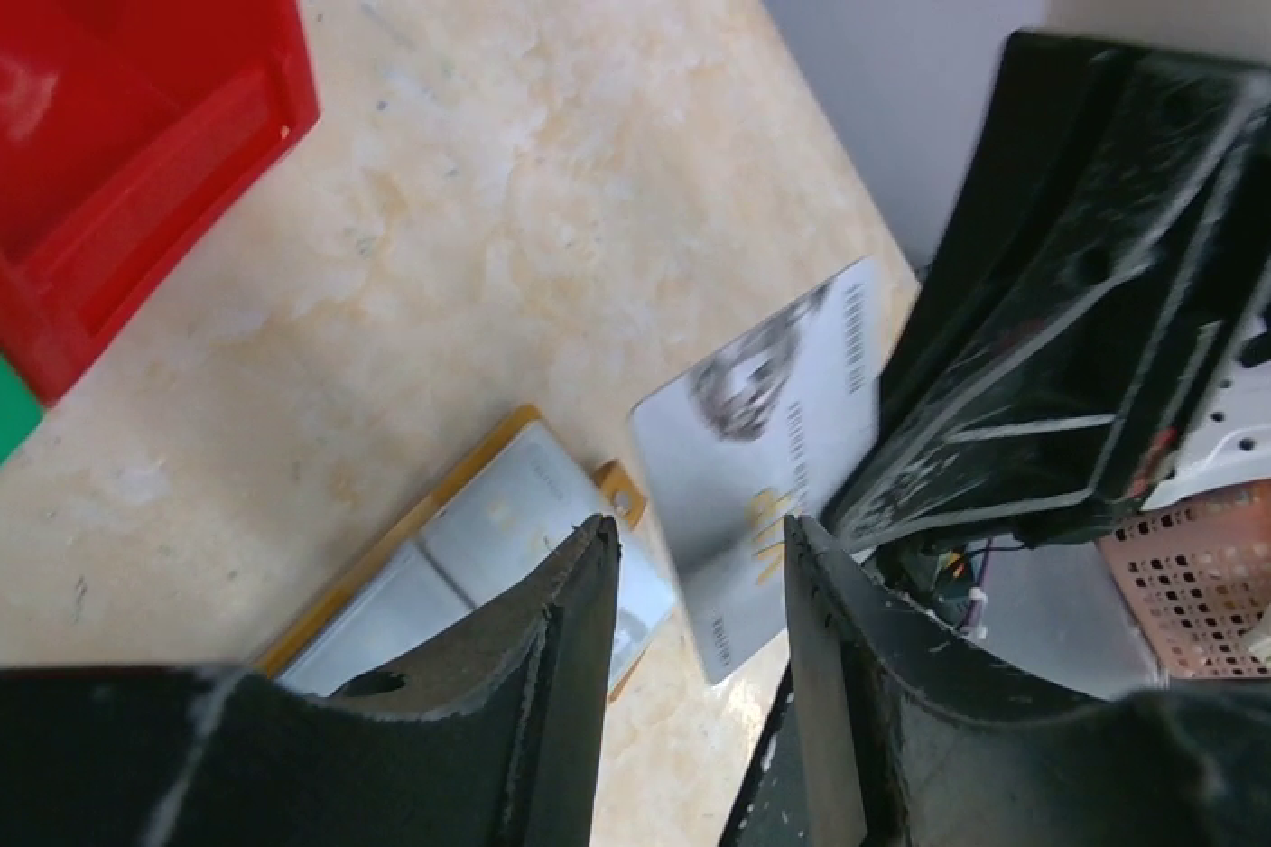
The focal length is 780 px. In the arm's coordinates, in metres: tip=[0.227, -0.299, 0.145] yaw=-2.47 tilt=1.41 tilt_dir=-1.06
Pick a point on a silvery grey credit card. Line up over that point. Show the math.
Silvery grey credit card: at (760, 454)
Going straight down, the gripper lands at: (698, 534)
Gap right in the picture ≈ 0.000 m
Gap up in the picture ≈ 0.011 m
Picture right, in the arm's axes = (cos(yaw), sin(yaw)) = (cos(-2.47), sin(-2.47)) = (-0.783, -0.622)
Picture up, in the arm's axes = (-sin(yaw), cos(yaw)) = (0.622, -0.783)
Move = gap right * picture right + gap up * picture up = 0.000 * (-0.783, -0.622) + 0.011 * (0.622, -0.783) = (0.007, -0.009) m
Goal = tip + move = (0.227, -0.299) + (0.007, -0.009) = (0.234, -0.308) m
Length of the move = sqrt(0.007^2 + (-0.009)^2) = 0.011 m
Lined up already (within 0.02 m)? 0.011 < 0.02, so yes
